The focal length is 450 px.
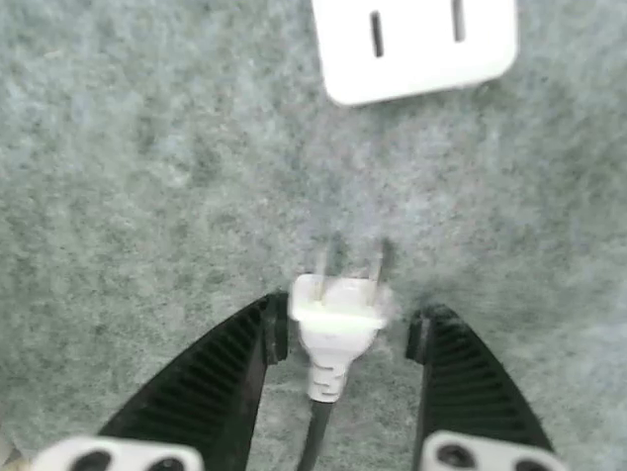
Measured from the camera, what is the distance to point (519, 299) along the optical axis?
0.133 m

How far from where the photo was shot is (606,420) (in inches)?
5.77

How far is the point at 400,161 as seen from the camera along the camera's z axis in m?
0.115

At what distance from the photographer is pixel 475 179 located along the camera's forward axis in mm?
118

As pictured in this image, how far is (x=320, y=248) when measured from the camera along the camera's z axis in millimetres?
126

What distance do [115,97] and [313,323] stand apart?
7.6cm

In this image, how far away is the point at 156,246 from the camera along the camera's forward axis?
0.411 ft

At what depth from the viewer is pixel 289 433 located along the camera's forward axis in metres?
0.160

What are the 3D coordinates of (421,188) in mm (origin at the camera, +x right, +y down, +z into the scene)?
(29, -12, 119)

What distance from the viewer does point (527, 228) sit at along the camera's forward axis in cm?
12.5

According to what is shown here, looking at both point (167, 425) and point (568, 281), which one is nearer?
point (167, 425)

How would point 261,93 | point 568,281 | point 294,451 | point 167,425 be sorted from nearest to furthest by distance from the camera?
point 167,425 → point 261,93 → point 568,281 → point 294,451

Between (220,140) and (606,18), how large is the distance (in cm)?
9.3

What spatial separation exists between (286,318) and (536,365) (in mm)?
77

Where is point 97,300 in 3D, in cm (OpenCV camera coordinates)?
(-6.4, 1.9, 13.3)

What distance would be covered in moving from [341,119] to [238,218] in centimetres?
3.8

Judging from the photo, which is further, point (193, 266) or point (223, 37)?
point (193, 266)

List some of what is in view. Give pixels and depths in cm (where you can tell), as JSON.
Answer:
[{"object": "white two-prong plug", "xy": [335, 315], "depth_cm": 12.4}, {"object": "white socket", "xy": [413, 41]}]
